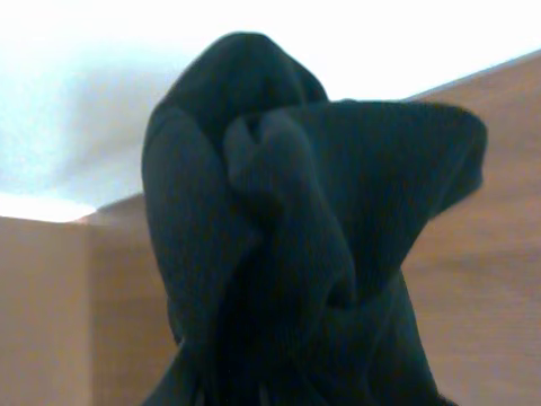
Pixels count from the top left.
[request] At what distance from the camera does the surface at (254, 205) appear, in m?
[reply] 0.08
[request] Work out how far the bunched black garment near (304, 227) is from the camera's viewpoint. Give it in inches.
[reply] 3
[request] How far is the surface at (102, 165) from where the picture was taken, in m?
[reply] 0.43
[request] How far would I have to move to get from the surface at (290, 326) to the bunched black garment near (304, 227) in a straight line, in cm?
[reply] 2
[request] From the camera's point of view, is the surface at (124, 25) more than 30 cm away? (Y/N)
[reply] N
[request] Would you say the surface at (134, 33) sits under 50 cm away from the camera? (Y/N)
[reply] Y
